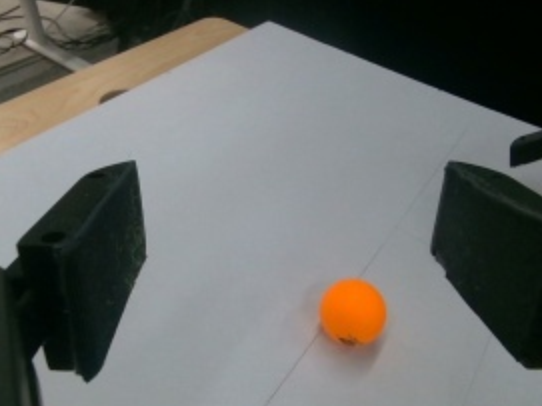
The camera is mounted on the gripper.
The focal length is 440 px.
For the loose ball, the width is 4 cm.
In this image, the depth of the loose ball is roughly 25 cm.
